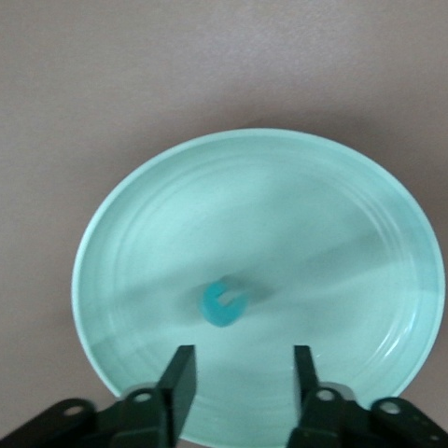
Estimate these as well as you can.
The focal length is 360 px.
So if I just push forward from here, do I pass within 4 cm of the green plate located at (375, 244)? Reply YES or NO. NO
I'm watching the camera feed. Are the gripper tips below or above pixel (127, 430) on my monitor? above
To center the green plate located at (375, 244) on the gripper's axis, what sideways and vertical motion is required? 2.7 in to the right; 2.0 in up
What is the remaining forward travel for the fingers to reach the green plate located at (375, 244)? around 1.4 in
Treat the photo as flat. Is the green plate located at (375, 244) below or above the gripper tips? above
